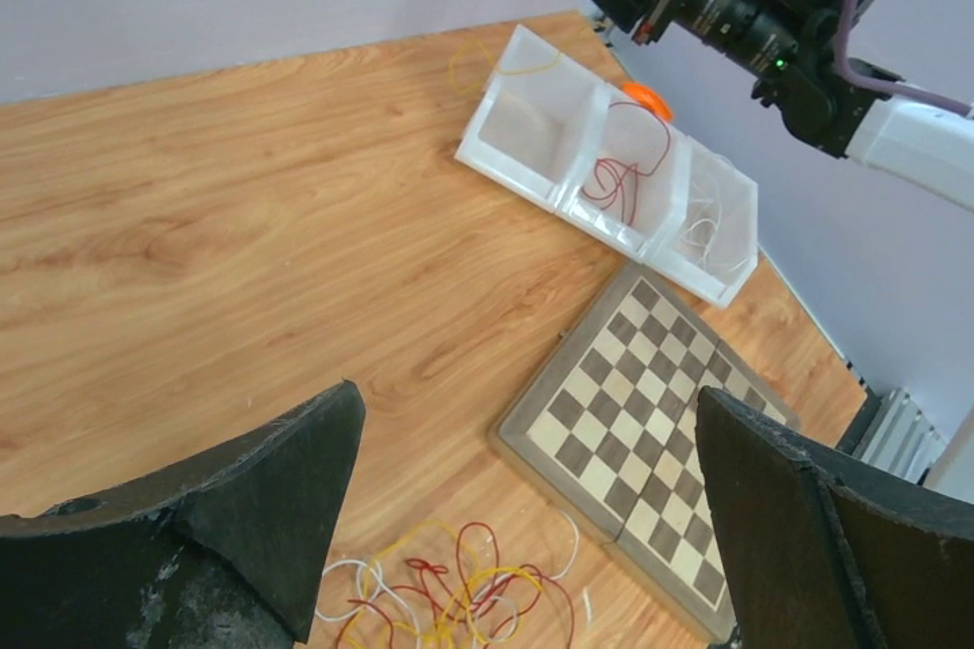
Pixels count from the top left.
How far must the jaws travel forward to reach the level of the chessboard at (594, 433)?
18.8cm
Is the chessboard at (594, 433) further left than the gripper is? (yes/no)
no
